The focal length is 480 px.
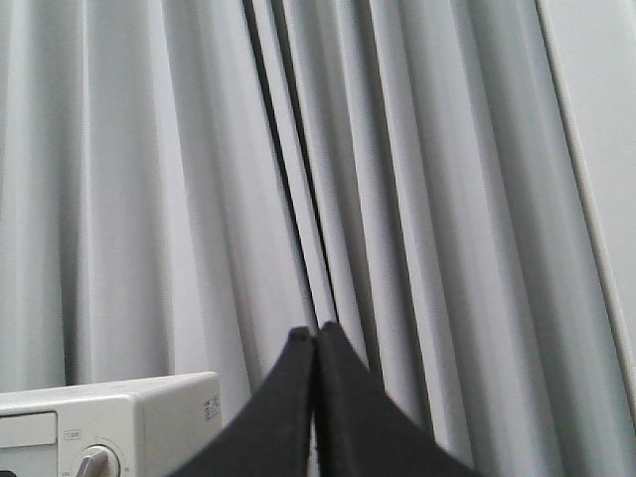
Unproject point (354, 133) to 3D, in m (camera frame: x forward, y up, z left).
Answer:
(0.793, 0.154, -0.053)

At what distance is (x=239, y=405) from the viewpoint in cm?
70.5

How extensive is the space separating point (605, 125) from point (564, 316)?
0.911 feet

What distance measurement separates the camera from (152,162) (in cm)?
82.6

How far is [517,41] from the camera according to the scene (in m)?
0.778

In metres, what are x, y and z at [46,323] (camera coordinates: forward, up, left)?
(0.754, -0.147, 0.423)

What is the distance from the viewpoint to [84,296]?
771mm

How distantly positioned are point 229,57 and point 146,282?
41.1cm

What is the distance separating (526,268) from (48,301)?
0.734m

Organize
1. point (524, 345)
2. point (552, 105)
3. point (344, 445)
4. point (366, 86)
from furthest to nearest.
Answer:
point (366, 86), point (552, 105), point (524, 345), point (344, 445)

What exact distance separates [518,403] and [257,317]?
1.292 ft

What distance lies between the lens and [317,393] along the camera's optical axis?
90 mm

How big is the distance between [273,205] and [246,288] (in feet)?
0.461

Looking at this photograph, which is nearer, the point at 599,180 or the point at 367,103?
the point at 599,180

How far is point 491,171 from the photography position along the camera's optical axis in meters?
0.738

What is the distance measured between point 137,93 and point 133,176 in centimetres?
14.9

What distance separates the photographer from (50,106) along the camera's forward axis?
849 millimetres

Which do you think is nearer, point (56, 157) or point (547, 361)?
point (547, 361)

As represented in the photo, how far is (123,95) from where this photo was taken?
0.853 m

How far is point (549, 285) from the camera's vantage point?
2.347 feet

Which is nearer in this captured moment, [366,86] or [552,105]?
[552,105]

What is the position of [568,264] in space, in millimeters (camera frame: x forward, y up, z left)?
(701, -53, -353)

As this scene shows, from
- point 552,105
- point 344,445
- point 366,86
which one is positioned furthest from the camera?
point 366,86
